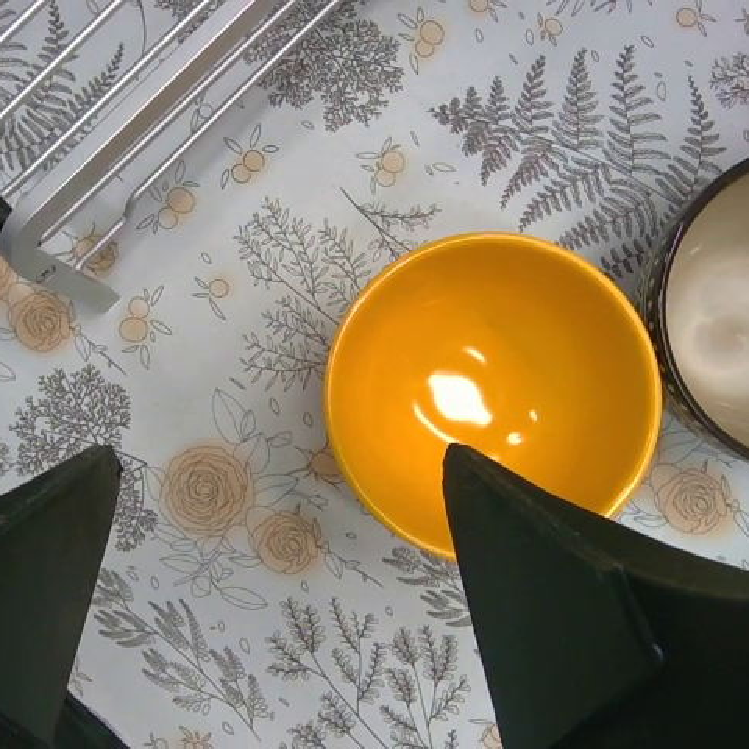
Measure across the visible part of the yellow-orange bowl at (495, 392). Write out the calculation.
True size ≈ 10.9 cm
Opposite edges: (328, 431), (649, 344)
Size in the image = √((649 - 328)² + (431 - 344)²) = 333 px
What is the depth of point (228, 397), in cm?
26.7
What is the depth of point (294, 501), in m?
0.264
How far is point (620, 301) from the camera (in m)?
0.200
